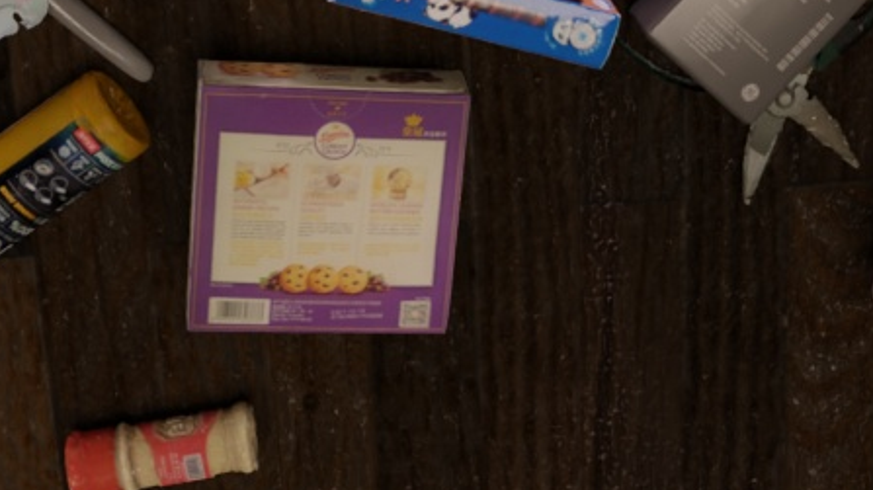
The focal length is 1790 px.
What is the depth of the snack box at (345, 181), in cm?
96.9
